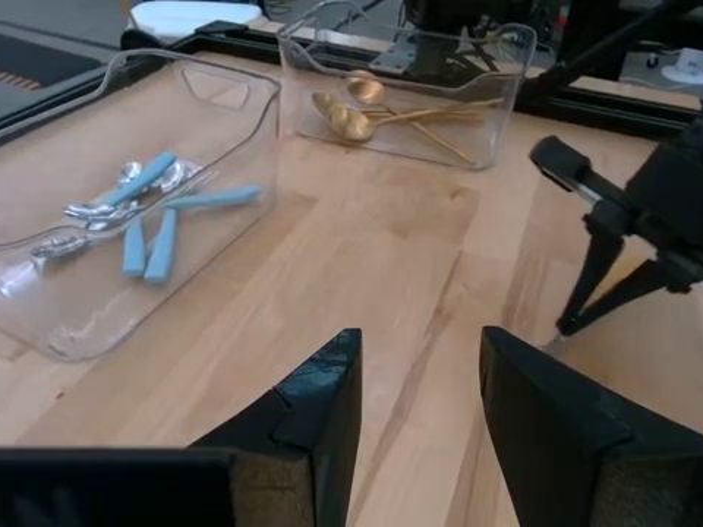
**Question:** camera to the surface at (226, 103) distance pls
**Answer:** About 43.0cm

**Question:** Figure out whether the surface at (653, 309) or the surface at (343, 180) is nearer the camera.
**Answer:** The surface at (653, 309)

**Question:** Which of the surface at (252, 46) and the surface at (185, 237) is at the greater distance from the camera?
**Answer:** The surface at (252, 46)

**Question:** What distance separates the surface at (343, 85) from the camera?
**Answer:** About 51.3cm

